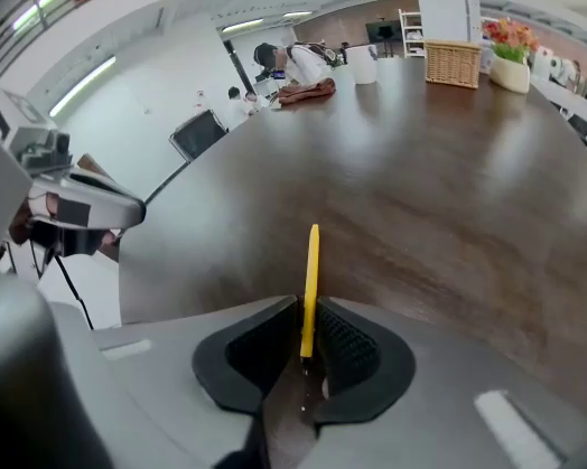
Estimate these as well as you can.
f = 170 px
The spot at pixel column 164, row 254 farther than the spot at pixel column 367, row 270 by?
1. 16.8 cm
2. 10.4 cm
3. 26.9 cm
2
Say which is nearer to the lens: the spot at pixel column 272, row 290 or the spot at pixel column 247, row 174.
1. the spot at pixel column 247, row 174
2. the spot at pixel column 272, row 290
2
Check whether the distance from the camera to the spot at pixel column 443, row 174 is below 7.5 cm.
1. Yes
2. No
2
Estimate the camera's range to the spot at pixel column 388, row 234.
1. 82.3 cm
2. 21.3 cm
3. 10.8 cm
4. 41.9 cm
3
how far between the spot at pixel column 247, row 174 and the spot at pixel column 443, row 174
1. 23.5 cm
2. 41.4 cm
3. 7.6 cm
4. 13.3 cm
1
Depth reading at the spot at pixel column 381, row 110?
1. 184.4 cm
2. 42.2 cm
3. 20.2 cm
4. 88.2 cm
3
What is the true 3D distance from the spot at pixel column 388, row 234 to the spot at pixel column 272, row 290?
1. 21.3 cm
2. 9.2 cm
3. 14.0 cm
2
